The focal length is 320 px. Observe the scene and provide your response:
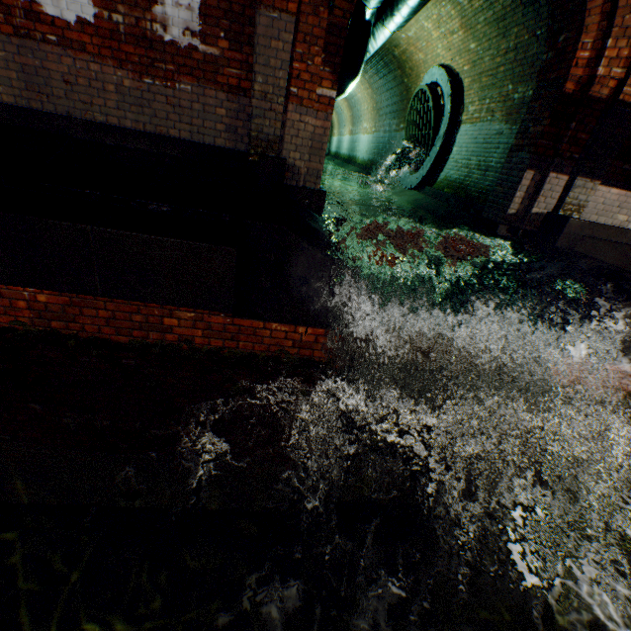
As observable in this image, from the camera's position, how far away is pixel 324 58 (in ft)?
13.8

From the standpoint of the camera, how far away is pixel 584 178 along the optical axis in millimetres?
4934

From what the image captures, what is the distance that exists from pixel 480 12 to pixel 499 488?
952 centimetres

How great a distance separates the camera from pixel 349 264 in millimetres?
3231

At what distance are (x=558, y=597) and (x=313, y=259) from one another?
6.93 meters

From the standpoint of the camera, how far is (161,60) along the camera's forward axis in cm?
404

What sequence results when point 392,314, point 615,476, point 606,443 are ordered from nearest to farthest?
1. point 392,314
2. point 606,443
3. point 615,476

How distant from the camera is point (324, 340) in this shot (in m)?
3.58

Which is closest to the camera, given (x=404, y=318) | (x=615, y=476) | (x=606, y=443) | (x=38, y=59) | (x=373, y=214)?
(x=404, y=318)

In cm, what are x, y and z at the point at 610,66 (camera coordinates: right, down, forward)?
(401, -338, 431)

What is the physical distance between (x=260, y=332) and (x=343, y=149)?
2660 centimetres

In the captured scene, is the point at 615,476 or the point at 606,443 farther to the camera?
the point at 615,476

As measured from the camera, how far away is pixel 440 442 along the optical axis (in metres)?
4.86

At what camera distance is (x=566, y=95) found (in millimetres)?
4591

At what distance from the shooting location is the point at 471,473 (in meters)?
4.98

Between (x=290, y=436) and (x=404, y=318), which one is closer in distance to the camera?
(x=404, y=318)

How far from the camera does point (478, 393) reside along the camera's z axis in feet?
14.5

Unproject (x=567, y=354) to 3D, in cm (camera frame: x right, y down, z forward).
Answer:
(303, 47, 381)

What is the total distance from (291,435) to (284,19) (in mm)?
5177

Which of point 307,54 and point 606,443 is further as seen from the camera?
point 606,443

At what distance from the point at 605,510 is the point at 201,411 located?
7.42m

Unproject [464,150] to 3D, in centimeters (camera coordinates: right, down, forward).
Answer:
(382, -423, 815)

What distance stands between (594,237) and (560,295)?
9.11 feet
